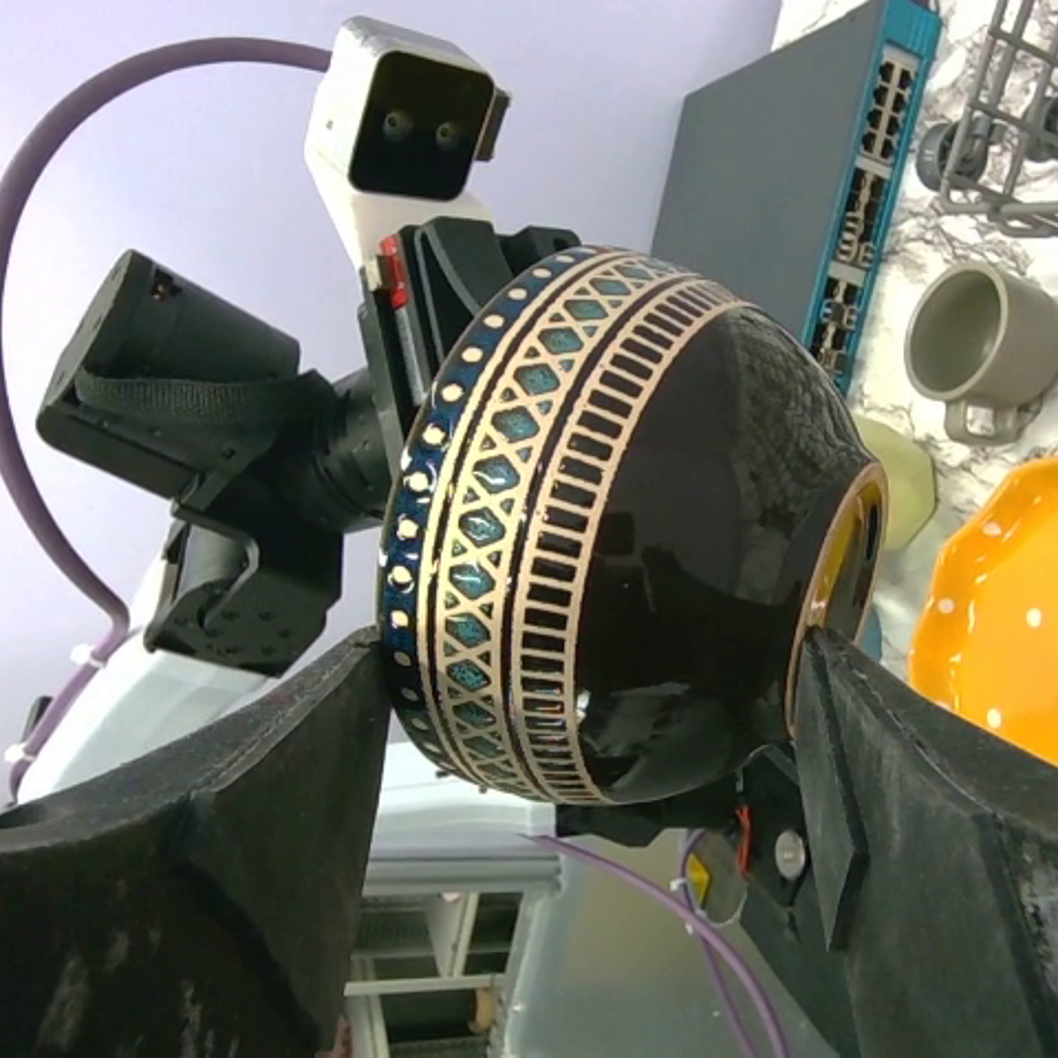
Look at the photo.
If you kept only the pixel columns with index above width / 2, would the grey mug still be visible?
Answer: yes
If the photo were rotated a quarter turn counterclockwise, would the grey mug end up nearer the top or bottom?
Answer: top
